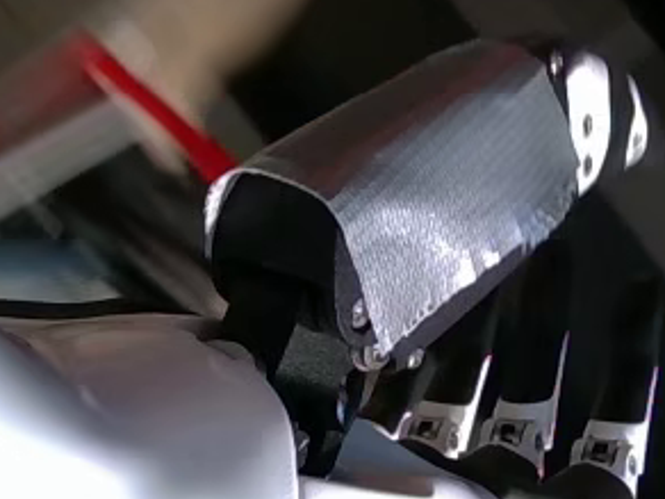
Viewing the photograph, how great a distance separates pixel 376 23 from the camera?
104.32 inches

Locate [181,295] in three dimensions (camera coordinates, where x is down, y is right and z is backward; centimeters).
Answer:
(6.3, -20.7, -131.9)

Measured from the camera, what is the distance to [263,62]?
3148 mm

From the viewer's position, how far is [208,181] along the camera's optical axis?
1.336 meters

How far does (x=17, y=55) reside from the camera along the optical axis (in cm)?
43.7

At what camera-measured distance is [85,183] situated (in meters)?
1.287

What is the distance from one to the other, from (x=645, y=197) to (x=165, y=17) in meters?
1.326

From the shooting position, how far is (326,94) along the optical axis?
9.756 feet

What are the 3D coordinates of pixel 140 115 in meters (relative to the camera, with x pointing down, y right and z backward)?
(-0.188, -0.261, -1.296)

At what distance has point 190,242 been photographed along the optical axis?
132.3cm

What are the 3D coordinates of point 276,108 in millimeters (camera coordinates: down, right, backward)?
(-485, -183, -3126)

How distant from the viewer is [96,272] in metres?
1.349

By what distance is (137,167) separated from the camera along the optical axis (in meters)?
1.312
